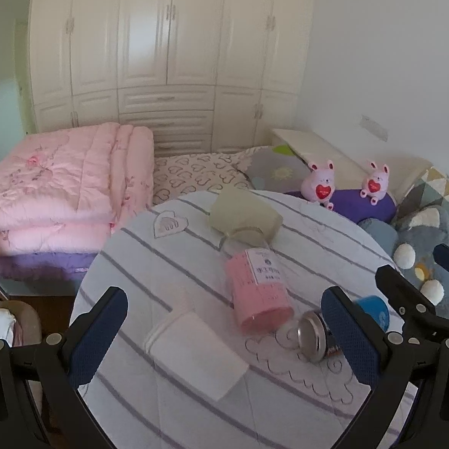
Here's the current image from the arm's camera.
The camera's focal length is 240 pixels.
The round striped table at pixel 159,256 sits 34 centimeters from the camera.
The grey-green cup at pixel 245,214 and the folded pink quilt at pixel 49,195 are 72 centimeters apart.
Of the can and the grey-green cup at pixel 245,214, the one nearer the lens is the can.
The physical width of the grey-green cup at pixel 245,214 comes out to 10 centimeters.
The Euclidean distance from the white cup at pixel 196,353 to the can at pixel 319,334 measures 13 centimeters.
Looking at the folded pink quilt and the pink bottle, the camera sits closer to the pink bottle.
A string stretched from the round striped table to the pink bottle at pixel 258,288 would measure 16 centimeters.
